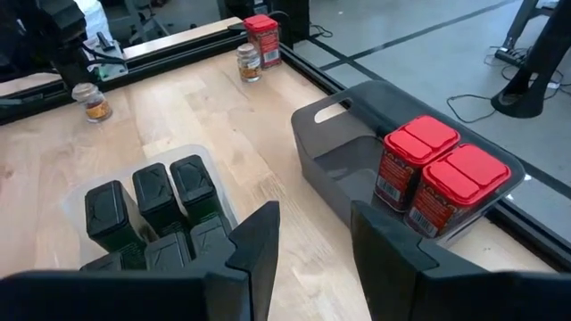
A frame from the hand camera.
Input: Starting at the middle of the photo, does the path to the red-topped container near (425, 138) head away from or towards the right border?
Output: towards
Input: Rotate the picture 90 degrees anticlockwise: which edge, top or bottom, is the red-topped container near (425, 138) now closer to?
Output: top
